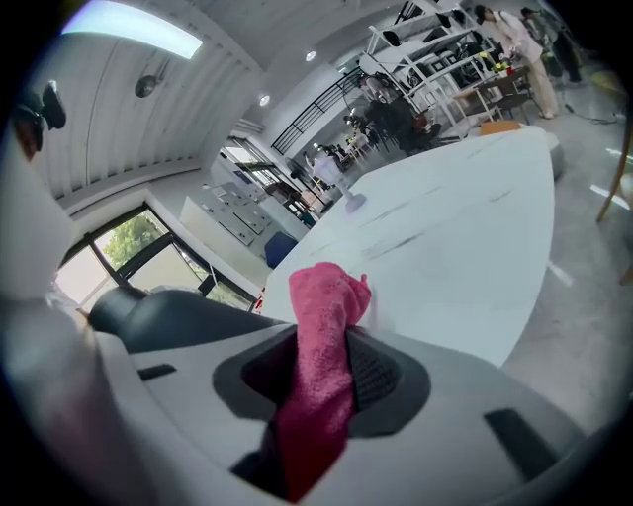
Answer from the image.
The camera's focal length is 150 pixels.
What is the depth separation between the cloth at (322,296) and the spot at pixel (347,270), the farther of the two?
1: 0.162 m
2: 0.110 m
3: 0.074 m
1
What's the distance to the spot at pixel (239,211) from the camera position?
1: 1.765 m
2: 1.098 m
1
How far back from the lens is the spot at pixel (427,138)?
1: 0.952 m
2: 1.399 m
3: 0.648 m
2
Pick the nearer of the spot at pixel (204,251) and the spot at pixel (368,115).
1: the spot at pixel (368,115)
2: the spot at pixel (204,251)
1
depth of the spot at pixel (297,280)
1: 0.116 m
2: 0.190 m
3: 0.071 m
4: 0.044 m
1
